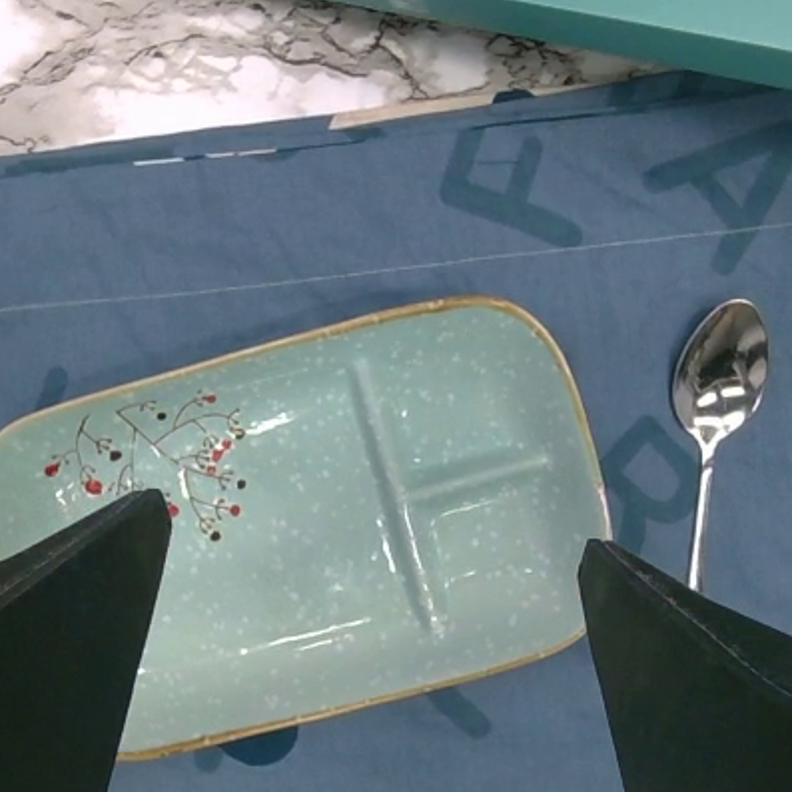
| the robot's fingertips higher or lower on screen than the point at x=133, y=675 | higher |
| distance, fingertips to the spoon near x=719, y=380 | 20 cm |
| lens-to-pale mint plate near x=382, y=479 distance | 29 cm |
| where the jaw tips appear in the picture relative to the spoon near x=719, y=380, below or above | below |
